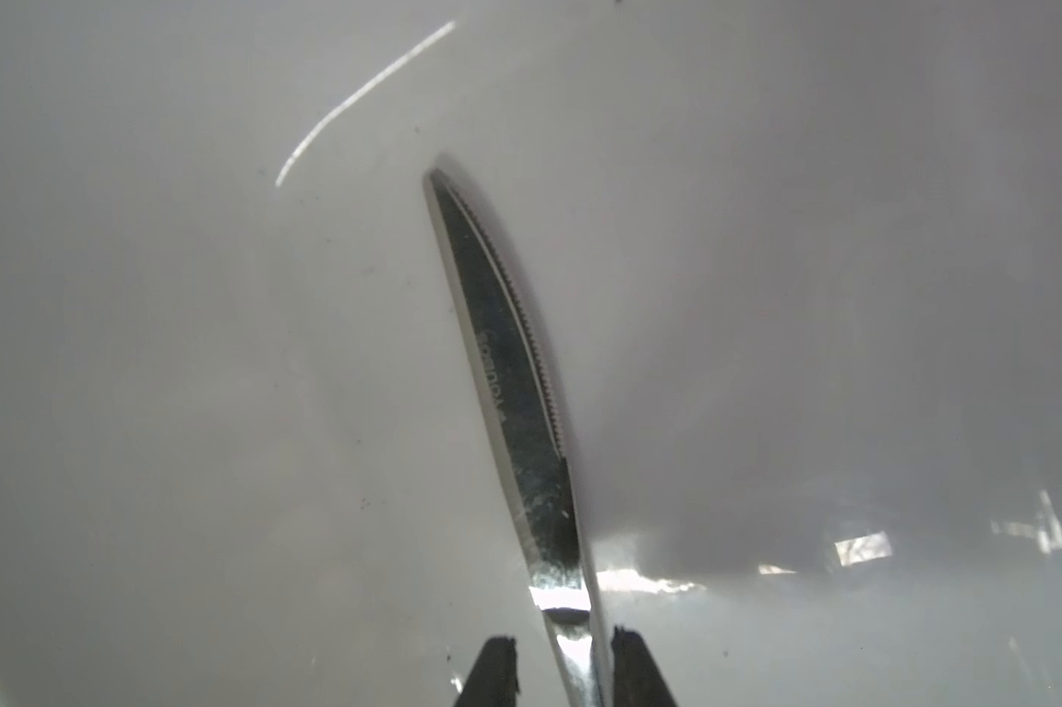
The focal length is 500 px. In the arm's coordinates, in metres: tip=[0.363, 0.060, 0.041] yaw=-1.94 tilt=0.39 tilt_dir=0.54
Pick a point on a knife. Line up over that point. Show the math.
Knife: pixel (514, 385)
Spot straight below the gripper: (575, 601)
Error right in the picture ≈ -0.014 m
Error up in the picture ≈ 0.044 m
Picture right, in the arm's axes = (cos(yaw), sin(yaw)) = (cos(-1.94), sin(-1.94)) = (-0.361, -0.933)
Picture up, in the arm's axes = (-sin(yaw), cos(yaw)) = (0.933, -0.361)
Move = error right × picture right + error up × picture up = -0.014 × (-0.361, -0.933) + 0.044 × (0.933, -0.361) = (0.046, -0.003) m
Target = tip + move = (0.363, 0.060) + (0.046, -0.003) = (0.409, 0.057) m
Distance to move = √(0.046² + (-0.003)²) = 0.046 m
Already lined up (within 0.02 m)? 0.046 ≥ 0.02, so no
